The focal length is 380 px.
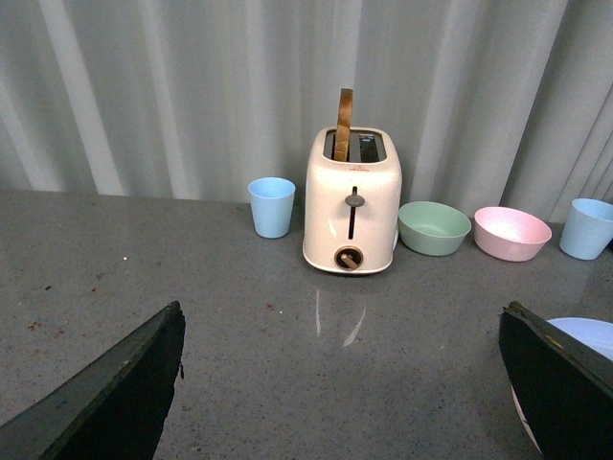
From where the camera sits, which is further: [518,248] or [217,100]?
[217,100]

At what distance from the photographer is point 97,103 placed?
0.667 meters

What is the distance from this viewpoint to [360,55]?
0.603m

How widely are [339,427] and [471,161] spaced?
522mm

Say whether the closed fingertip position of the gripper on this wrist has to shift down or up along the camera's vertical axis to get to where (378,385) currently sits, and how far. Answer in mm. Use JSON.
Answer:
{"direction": "down", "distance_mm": 139}

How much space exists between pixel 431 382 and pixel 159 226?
1.679ft

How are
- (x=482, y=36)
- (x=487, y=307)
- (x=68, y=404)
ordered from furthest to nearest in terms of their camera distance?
(x=482, y=36)
(x=487, y=307)
(x=68, y=404)

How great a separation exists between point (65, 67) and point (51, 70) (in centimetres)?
6.5

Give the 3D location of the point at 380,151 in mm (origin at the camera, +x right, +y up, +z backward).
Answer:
(108, 122, -556)

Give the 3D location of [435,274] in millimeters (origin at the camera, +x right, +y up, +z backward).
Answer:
(196, -59, -581)

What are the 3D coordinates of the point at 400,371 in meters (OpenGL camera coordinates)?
(0.105, -0.151, -0.424)

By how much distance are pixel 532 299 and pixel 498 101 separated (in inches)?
12.35

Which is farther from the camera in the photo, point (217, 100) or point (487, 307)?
point (217, 100)

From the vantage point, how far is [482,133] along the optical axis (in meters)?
0.649

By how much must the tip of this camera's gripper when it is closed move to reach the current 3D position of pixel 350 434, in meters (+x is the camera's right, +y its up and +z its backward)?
(0.033, -0.167, -0.258)

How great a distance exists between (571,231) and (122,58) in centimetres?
81.5

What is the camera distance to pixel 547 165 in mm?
657

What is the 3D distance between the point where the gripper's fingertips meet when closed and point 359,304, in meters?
0.428

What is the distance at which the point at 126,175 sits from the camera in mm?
765

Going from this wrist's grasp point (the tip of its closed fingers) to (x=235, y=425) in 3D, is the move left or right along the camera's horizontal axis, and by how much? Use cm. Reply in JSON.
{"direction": "left", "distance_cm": 7.7}

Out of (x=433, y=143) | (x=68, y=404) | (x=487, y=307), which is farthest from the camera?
(x=433, y=143)

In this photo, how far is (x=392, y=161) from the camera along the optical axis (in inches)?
20.44

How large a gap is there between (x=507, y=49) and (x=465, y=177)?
220 mm

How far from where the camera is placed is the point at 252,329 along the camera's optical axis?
47.3 cm

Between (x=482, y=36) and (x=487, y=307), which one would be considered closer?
(x=487, y=307)

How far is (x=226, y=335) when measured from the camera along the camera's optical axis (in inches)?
18.20

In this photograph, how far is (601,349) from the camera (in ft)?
1.430
